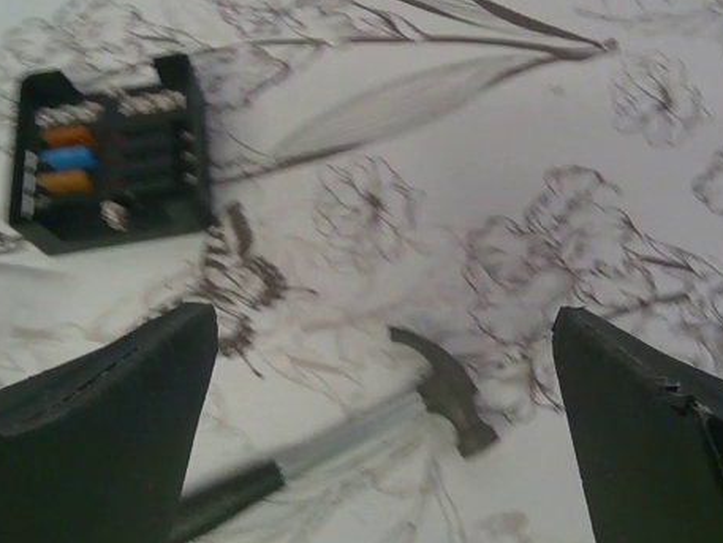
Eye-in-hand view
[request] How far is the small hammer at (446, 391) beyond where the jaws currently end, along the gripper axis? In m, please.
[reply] 0.038
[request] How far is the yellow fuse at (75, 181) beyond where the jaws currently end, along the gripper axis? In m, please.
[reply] 0.121
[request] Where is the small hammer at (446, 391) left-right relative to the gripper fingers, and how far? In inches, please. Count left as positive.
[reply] -1.1
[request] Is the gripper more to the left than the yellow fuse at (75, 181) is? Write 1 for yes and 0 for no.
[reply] 0
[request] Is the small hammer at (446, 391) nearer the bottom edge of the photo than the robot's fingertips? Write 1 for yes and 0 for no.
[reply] 1
